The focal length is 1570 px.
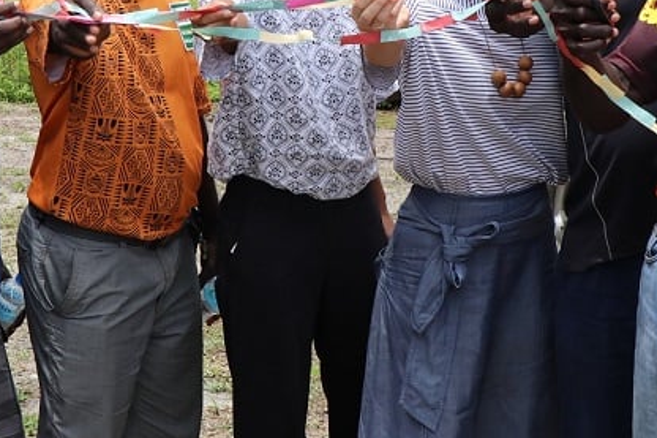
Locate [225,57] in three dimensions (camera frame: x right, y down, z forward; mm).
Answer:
(-248, -386, 3734)

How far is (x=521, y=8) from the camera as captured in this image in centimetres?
312

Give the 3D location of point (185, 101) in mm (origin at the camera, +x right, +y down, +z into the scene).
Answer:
(-353, -288, 3850)

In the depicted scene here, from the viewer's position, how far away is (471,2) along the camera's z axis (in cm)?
361

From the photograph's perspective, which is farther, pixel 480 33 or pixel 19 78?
pixel 19 78

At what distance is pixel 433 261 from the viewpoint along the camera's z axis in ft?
11.8

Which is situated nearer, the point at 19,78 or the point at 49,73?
the point at 49,73

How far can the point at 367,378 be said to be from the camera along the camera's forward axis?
12.3ft

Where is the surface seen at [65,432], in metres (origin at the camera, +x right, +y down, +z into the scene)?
(-0.64, 0.52, 3.81)

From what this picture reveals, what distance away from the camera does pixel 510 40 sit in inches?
140

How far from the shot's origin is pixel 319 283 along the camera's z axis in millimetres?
3839

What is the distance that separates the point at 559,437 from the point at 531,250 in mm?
443

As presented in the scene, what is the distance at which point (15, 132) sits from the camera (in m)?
11.4

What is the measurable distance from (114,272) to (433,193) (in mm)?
788

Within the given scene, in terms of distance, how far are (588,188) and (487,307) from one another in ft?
1.18

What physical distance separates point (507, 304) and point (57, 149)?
3.67 feet

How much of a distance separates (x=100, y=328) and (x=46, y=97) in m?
0.57

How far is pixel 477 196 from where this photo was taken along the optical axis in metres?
3.57

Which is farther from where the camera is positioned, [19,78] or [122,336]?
[19,78]

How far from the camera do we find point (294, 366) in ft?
12.6

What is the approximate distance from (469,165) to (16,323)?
137 centimetres
